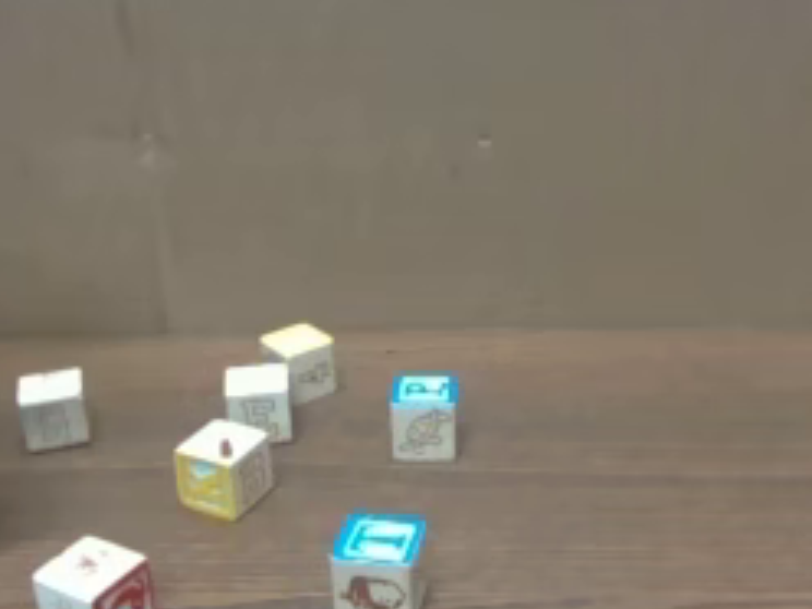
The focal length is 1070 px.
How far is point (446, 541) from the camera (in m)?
0.44
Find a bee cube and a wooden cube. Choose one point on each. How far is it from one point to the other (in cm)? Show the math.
Bee cube: at (374, 574), depth: about 38.4 cm
Wooden cube: at (93, 584), depth: about 37.8 cm
Gap across the image: about 10.0 cm
Depth gap = 38.4 - 37.8 = 0.6 cm
Distance = sqrt(gap across the image^2 + depth gap^2) = sqrt(10.0^2 + 0.6^2) = 10.0 cm
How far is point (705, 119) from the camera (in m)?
0.58
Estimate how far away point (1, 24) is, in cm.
58.7
